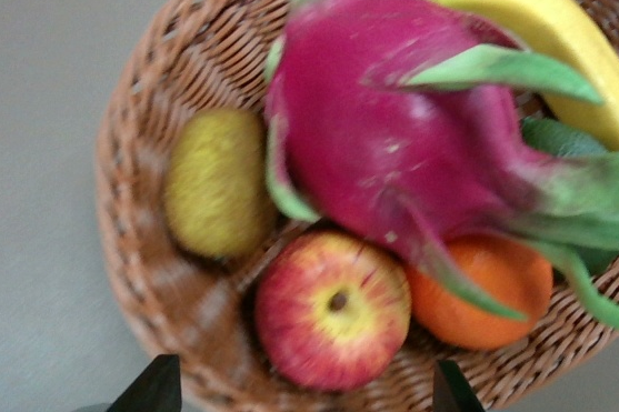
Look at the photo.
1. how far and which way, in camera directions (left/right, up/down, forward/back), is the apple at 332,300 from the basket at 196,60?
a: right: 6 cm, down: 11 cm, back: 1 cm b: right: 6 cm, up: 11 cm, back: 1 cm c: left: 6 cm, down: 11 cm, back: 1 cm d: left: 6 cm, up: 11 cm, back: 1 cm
a: right: 6 cm, down: 11 cm, back: 1 cm
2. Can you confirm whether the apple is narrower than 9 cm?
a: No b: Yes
b: Yes
